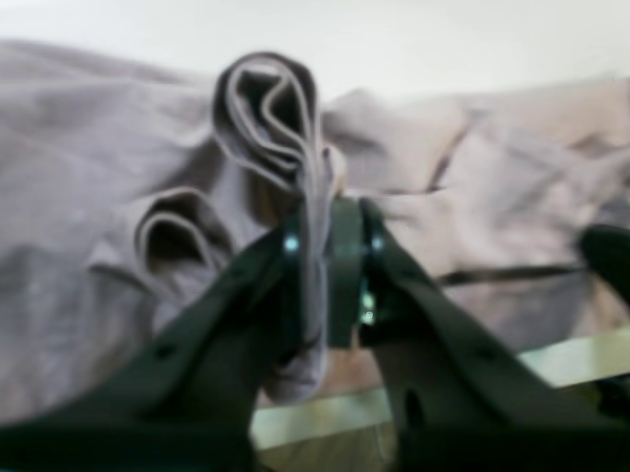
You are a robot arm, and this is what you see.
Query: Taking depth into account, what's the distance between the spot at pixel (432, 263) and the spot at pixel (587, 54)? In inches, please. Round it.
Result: 8 inches.
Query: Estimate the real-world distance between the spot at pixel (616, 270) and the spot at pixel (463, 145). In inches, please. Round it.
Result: 5 inches.
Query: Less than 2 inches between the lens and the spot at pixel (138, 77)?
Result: Nope.
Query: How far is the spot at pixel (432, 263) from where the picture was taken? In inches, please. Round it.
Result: 7 inches.
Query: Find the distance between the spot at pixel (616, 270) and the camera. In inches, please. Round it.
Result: 8 inches.
